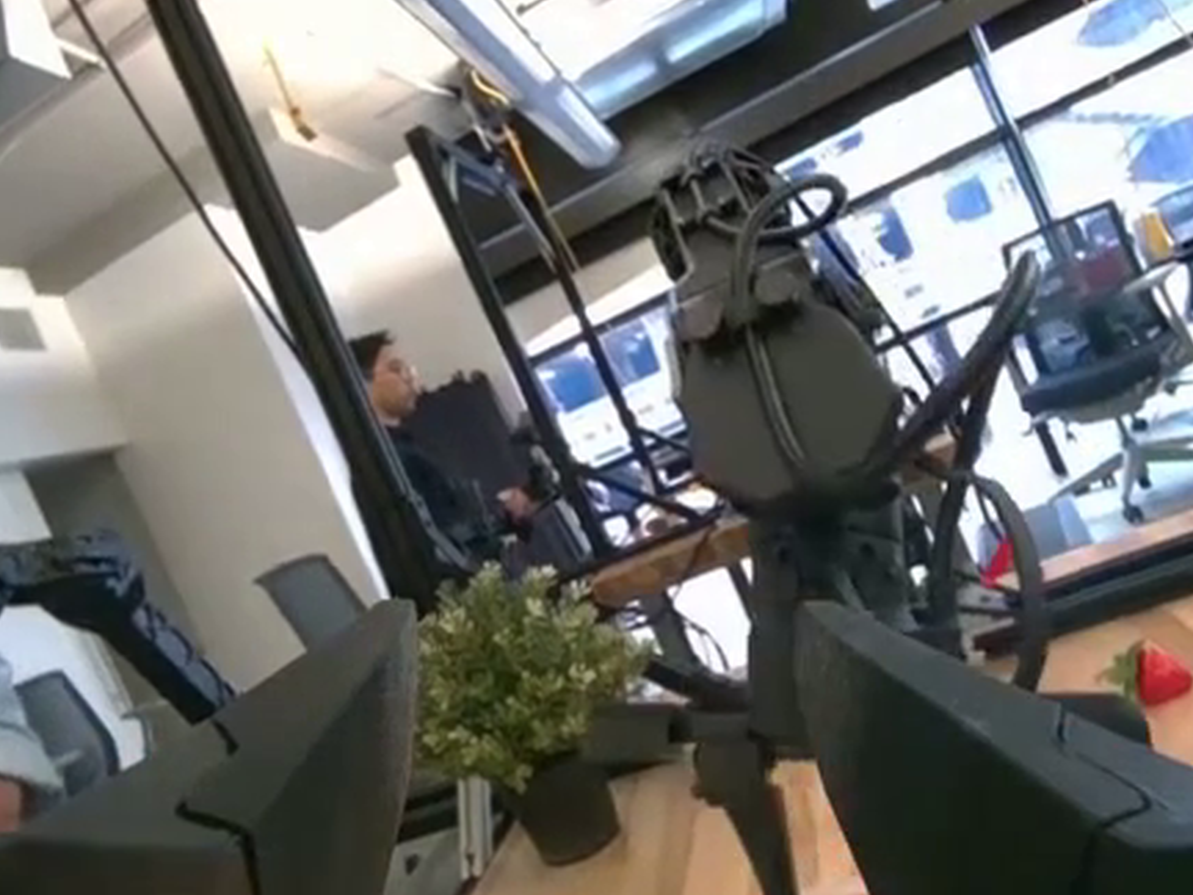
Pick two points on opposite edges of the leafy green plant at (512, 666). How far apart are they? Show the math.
Actual span ≈ 16.3 cm
Opposite edges: (429, 765), (577, 589)
Span in the image = sqrt((577 - 429)^2 + (765 - 589)^2) = 230 px
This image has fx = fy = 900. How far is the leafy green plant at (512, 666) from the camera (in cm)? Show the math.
Distance = focal length * actual span / span in the image = 900 * 16.3 / 230 = 63.8 cm
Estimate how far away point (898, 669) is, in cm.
8.6
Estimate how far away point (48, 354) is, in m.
4.130
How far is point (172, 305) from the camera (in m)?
4.130
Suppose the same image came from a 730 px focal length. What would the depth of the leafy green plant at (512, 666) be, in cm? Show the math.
Distance = focal length * actual span / span in the image = 730 * 16.3 / 230 = 51.7 cm
